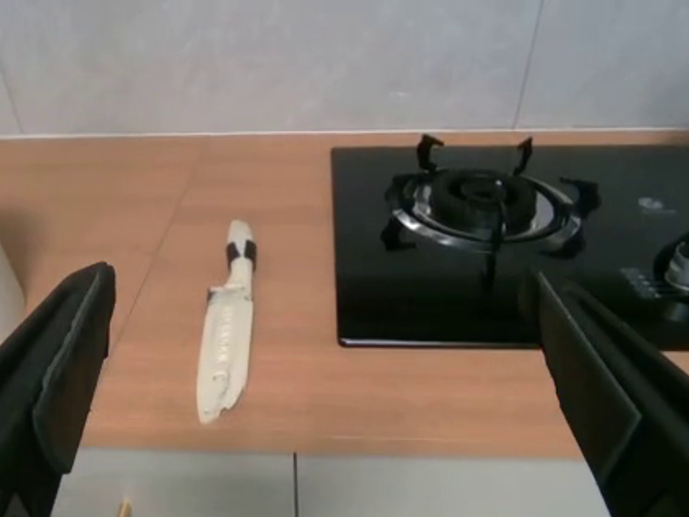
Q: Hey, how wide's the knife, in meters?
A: Roughly 0.04 meters.
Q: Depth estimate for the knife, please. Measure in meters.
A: Roughly 0.44 meters.
